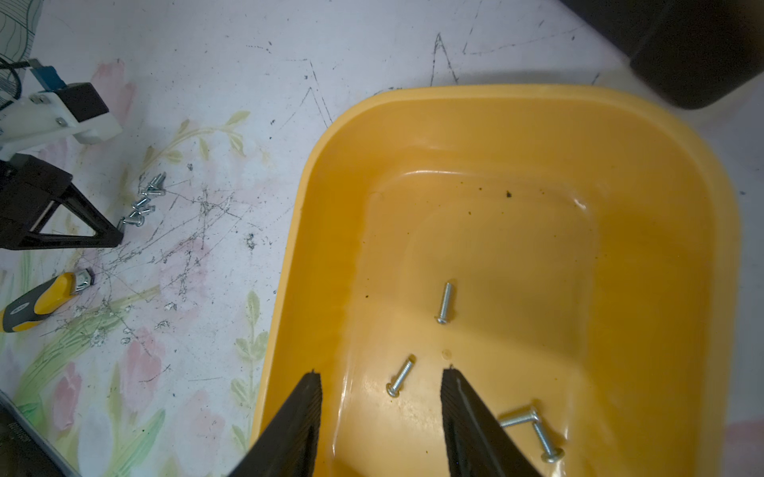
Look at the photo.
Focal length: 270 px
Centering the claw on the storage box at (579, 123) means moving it eight centimetres right and eight centimetres up.
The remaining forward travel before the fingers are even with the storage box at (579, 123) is five centimetres.
